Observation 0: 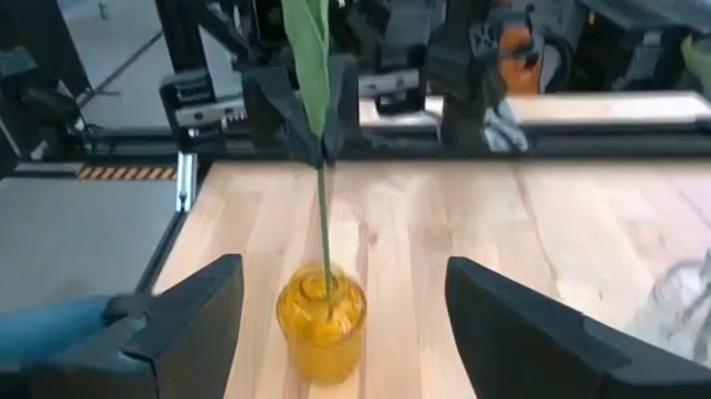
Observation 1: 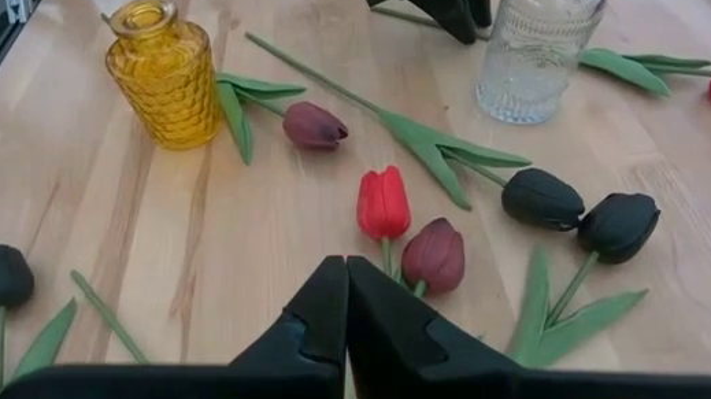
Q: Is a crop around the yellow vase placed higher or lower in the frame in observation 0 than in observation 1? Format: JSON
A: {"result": "lower"}
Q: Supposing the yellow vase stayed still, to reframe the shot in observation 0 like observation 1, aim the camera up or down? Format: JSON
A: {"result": "down"}
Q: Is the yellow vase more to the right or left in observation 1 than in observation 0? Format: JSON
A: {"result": "left"}
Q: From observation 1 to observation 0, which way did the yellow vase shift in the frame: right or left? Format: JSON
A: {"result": "right"}
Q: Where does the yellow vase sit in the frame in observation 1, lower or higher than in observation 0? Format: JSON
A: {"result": "higher"}
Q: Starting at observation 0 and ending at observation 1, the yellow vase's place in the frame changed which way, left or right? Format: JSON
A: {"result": "left"}
